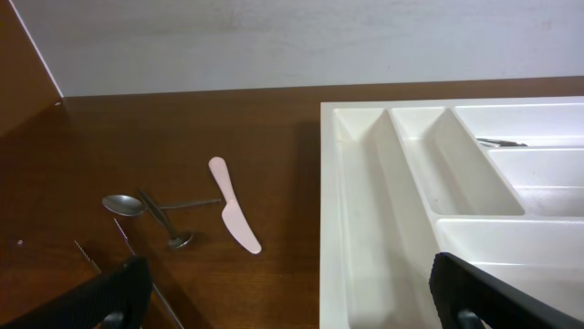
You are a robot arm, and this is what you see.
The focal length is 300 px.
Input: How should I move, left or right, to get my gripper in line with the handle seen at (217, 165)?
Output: left
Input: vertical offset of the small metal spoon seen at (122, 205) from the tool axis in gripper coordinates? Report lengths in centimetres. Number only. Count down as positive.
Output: 12.3
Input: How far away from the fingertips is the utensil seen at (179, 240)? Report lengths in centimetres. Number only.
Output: 24.1
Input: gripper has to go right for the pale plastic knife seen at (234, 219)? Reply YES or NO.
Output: NO.
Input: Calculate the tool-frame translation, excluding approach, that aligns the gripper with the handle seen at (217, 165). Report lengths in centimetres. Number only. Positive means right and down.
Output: -10.3, 10.6
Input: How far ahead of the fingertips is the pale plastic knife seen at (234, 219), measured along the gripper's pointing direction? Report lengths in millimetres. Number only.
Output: 192
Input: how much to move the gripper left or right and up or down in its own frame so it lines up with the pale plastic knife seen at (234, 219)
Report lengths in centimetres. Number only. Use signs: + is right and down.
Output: -6.5, 12.3
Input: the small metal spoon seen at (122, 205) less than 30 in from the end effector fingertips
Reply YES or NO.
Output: YES.
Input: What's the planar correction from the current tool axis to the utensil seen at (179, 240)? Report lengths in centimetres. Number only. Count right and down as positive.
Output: -11.7, 13.0
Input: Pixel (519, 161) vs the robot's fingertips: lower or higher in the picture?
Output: Higher.
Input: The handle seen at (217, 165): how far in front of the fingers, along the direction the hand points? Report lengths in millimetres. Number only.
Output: 290
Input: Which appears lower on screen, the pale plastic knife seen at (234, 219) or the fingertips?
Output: The fingertips.
